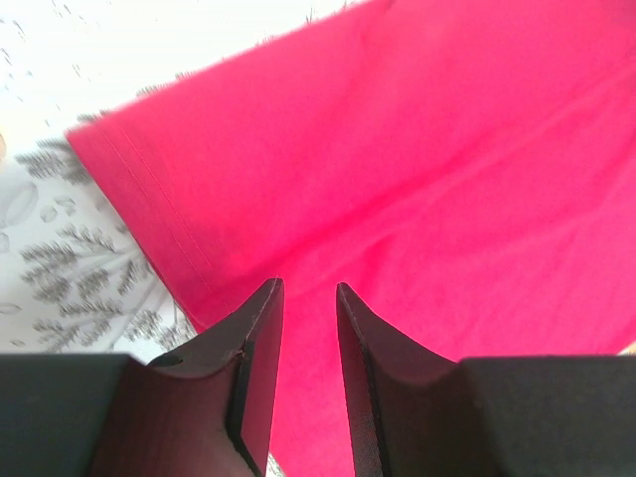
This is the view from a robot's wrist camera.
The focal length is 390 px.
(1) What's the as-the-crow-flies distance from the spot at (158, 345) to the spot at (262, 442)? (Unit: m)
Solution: approx. 0.118 meters
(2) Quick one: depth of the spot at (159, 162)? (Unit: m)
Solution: approx. 0.174 meters
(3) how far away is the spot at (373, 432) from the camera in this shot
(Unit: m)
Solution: approx. 0.063 meters
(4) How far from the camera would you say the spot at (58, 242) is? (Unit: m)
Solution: approx. 0.172 meters
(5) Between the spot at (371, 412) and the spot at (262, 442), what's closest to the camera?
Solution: the spot at (371, 412)
